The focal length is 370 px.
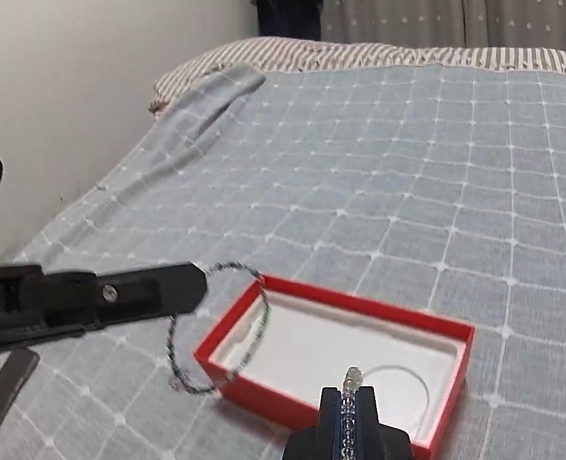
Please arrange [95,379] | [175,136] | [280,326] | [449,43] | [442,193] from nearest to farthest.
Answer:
1. [280,326]
2. [95,379]
3. [442,193]
4. [175,136]
5. [449,43]

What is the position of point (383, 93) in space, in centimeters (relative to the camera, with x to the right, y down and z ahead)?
(21.7, -32.5, 79.4)

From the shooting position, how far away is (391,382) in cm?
21.5

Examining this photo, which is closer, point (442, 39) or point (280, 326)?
point (280, 326)

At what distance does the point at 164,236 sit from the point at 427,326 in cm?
43.8

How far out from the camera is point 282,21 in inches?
92.93

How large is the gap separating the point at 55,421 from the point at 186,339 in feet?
0.58

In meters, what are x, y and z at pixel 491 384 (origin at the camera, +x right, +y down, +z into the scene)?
(0.153, 0.110, 0.223)

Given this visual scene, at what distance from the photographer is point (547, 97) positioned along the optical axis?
1.856 ft

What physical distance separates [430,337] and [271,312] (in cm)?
13.0

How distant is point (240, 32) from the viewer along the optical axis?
238.5cm

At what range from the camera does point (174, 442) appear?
24.9 cm

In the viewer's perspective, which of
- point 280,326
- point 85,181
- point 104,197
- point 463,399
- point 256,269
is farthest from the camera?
point 85,181

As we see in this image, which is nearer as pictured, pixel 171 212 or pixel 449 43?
pixel 171 212

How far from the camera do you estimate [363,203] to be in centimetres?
48.9

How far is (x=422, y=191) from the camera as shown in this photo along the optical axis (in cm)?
49.0

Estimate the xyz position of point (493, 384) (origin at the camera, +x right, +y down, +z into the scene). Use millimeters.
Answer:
(154, 110, 222)

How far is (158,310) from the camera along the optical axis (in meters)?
0.12

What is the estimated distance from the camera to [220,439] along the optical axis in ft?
0.80

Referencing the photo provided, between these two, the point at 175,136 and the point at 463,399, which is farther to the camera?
the point at 175,136

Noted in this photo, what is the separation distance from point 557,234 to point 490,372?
0.24m

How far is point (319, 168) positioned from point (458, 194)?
0.25m

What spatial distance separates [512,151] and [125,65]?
1.90 m
